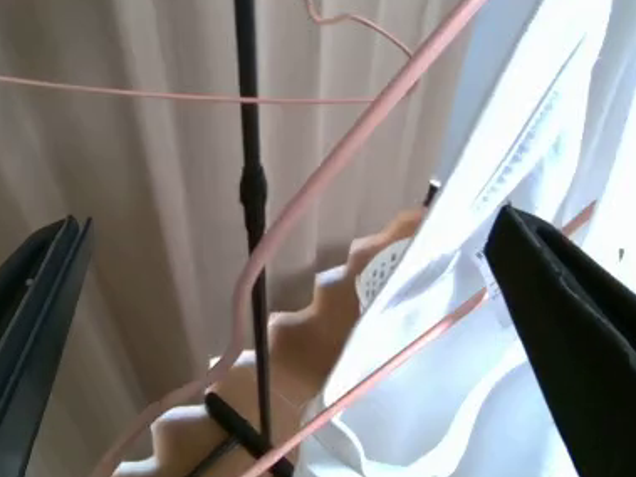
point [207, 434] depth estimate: 1238 mm
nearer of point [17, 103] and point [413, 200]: point [17, 103]
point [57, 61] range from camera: 580 mm
